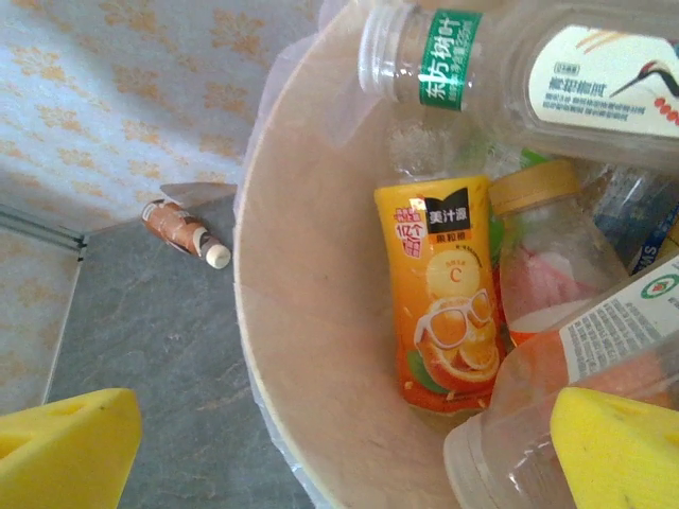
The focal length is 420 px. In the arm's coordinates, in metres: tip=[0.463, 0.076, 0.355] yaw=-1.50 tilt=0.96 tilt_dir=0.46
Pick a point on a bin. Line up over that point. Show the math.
Bin: pixel (286, 318)
Spot straight below the gripper: (525, 424)
Offset right in the image ≈ -0.061 m
Offset up in the image ≈ 0.041 m
Image right, in the arm's axes = (cos(yaw), sin(yaw)) = (cos(-1.50), sin(-1.50)) = (0.071, -0.997)
Image up, in the arm's axes = (-sin(yaw), cos(yaw)) = (0.997, 0.071)
Move = offset right × image right + offset up × image up = -0.061 × (0.071, -0.997) + 0.041 × (0.997, 0.071) = (0.037, 0.064) m
Target = tip + move = (0.463, 0.076) + (0.037, 0.064) = (0.500, 0.140) m
Length of the move = √(0.037² + 0.064²) = 0.074 m
Lined up before moving (within 0.02 m)? 0.074 ≥ 0.02, so no
